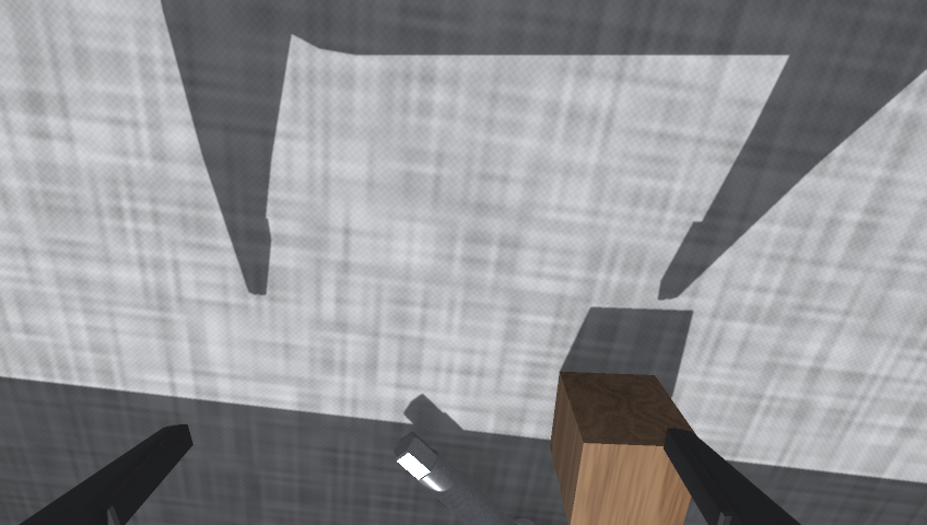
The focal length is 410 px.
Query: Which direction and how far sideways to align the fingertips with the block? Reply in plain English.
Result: The sideways correction needed to align the end effector with the block is 4.6cm to the right.
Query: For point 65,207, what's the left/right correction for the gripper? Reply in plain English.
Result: To be in line with point 65,207, the fingertips should slide 10.0cm to the left.
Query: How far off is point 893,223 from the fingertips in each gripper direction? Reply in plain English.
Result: Along the gripper's own axes, point 893,223 is offset from the fingertips by 12.1cm to the right, 4.4cm up and 3.0cm forward.
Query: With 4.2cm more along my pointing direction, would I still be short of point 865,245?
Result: no
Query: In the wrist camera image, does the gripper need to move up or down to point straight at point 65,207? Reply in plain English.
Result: In the wrist camera frame, the gripper points at point 65,207 by going up.
